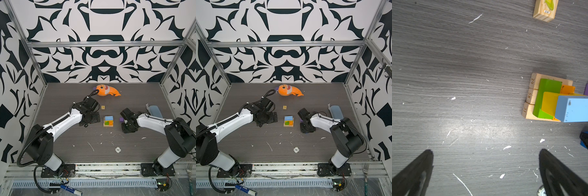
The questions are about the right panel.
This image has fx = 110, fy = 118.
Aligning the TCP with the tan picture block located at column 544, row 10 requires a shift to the right.
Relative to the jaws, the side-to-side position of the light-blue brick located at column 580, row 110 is 11.9 cm right.
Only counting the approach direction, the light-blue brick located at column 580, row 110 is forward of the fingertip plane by 4.8 cm.
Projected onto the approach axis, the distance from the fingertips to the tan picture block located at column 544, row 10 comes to 13.7 cm.
